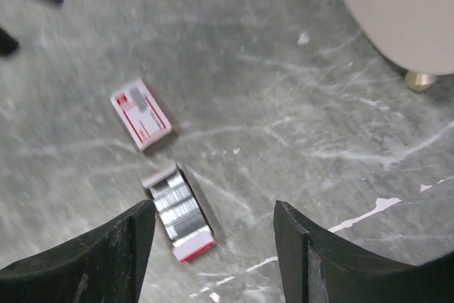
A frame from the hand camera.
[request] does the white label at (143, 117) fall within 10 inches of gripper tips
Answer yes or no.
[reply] yes
